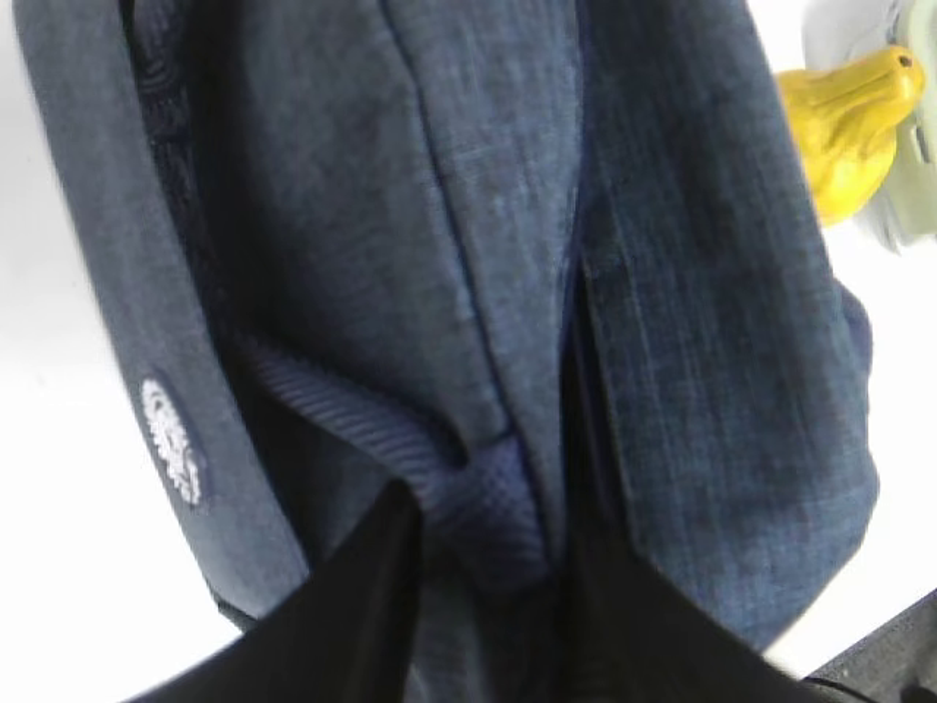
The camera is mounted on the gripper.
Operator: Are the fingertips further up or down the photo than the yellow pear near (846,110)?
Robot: Down.
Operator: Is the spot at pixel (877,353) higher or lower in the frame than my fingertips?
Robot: Higher.
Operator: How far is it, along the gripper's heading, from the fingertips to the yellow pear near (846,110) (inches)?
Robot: 8.1 inches.
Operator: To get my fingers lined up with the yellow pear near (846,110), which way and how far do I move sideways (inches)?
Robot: Right: 5.8 inches.
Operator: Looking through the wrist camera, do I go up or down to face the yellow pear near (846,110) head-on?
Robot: Up.
